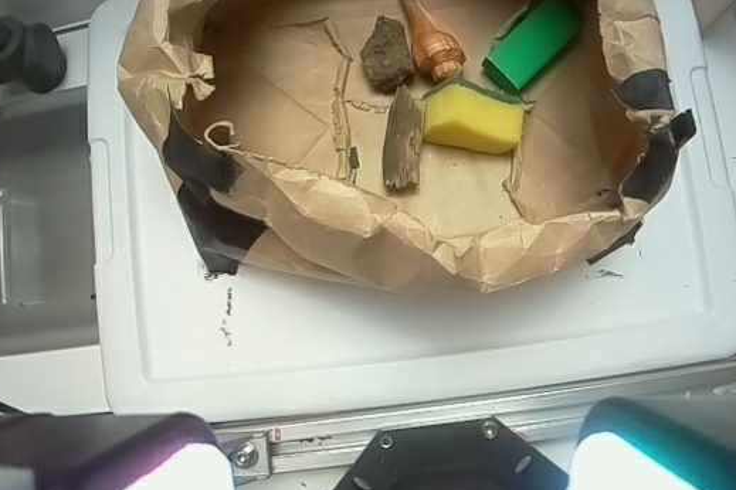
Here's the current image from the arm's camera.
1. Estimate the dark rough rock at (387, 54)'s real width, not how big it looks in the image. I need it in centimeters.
3.1 centimeters
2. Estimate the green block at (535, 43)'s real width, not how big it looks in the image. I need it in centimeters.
3.1 centimeters
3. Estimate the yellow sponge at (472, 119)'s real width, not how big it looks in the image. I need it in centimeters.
3.7 centimeters
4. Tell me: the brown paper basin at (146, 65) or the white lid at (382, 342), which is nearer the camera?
the brown paper basin
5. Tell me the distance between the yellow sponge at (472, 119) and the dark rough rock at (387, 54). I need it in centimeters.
7.0 centimeters
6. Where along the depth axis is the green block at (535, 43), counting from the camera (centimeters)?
28.2 centimeters
